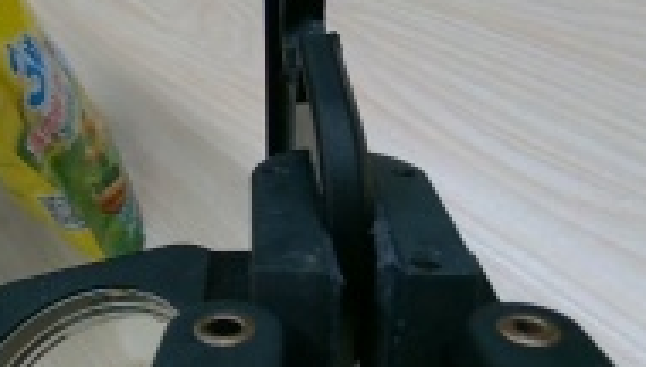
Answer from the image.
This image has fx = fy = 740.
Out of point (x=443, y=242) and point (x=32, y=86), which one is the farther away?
point (x=32, y=86)

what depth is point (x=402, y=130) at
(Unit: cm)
roughly 31 centimetres

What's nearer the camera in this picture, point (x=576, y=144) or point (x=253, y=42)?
point (x=576, y=144)

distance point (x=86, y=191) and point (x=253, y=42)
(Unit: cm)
roughly 15 centimetres

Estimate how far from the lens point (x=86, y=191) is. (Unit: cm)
roughly 26 centimetres

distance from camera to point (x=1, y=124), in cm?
roughly 23 centimetres

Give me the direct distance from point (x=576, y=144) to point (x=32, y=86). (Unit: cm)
roughly 20 centimetres

